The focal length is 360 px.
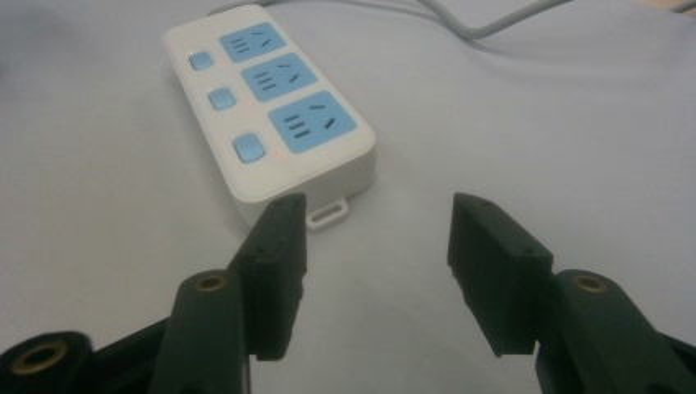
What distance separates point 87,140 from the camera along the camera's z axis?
21.7 centimetres

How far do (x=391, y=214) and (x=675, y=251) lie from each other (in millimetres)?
126

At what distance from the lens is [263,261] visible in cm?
7.1

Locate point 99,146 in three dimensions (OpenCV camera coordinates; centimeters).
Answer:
(-15.0, -3.0, 21.4)

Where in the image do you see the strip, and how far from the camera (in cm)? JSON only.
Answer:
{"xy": [268, 105], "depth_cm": 18.2}

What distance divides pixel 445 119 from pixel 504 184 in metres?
0.055

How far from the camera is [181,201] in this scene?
0.612ft

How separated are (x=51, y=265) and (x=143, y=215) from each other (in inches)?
1.76

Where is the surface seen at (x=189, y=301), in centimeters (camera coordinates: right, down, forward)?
(-2.9, 1.9, 6.4)

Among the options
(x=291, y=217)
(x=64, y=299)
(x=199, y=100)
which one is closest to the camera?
(x=291, y=217)

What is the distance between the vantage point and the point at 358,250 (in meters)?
0.165

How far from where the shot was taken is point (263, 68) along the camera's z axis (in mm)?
202

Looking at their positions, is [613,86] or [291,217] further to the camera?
[613,86]

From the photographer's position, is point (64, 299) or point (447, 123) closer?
point (64, 299)

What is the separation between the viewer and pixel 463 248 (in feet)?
0.299

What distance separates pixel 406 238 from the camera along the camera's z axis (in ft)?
0.550

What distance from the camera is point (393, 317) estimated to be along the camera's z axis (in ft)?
0.482

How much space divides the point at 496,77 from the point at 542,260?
0.195 metres
